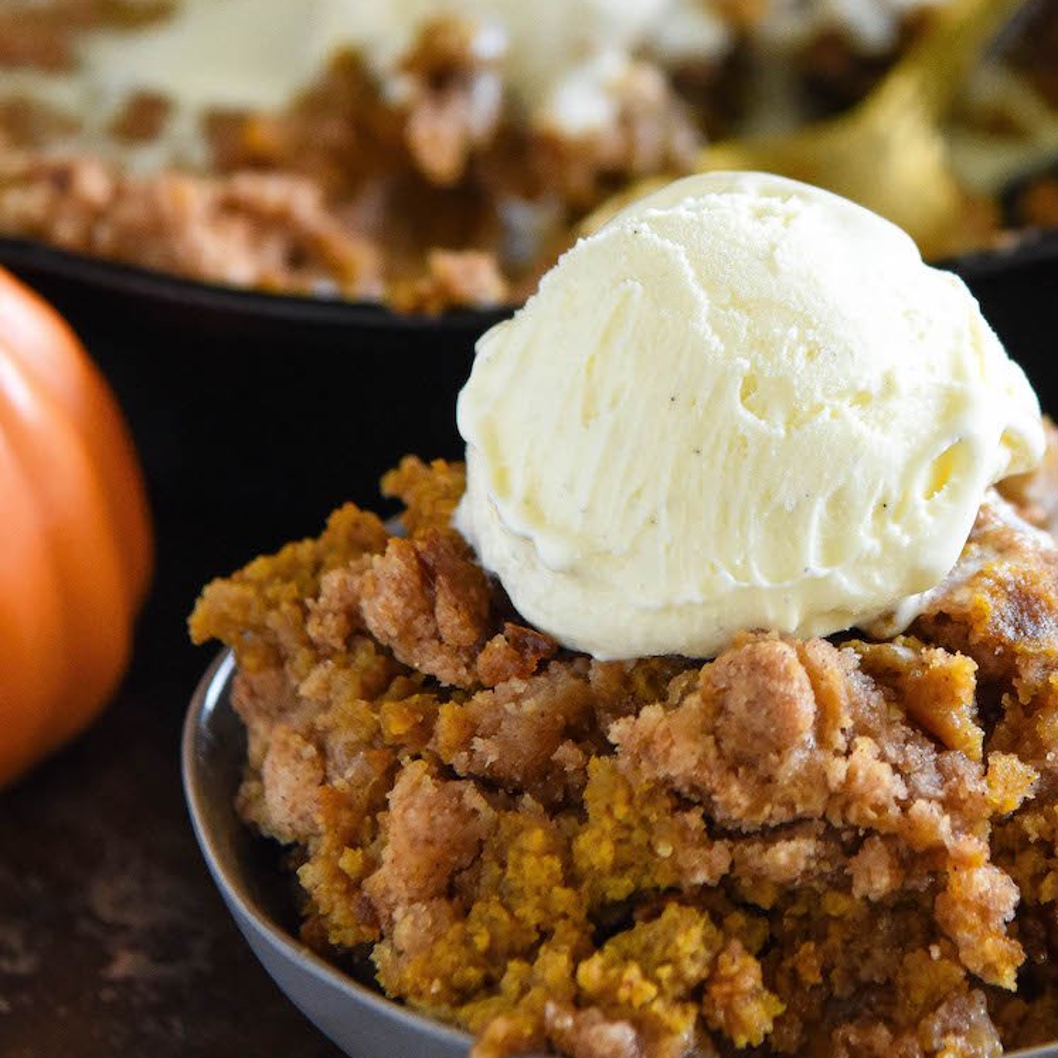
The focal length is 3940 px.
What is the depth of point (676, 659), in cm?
41.2
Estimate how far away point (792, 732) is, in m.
0.39
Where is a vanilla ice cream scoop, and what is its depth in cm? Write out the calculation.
Pixel: (735, 422)
Opposite edges: (469, 489), (1010, 361)
Apparent size = sqrt((1010 - 469)**2 + (489 - 361)**2) = 556 px
True size ~ 5.8 cm
Distance = focal length * true size / apparent size = 3940 * 5.8 / 556 = 41.1 cm
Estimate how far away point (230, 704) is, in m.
0.44
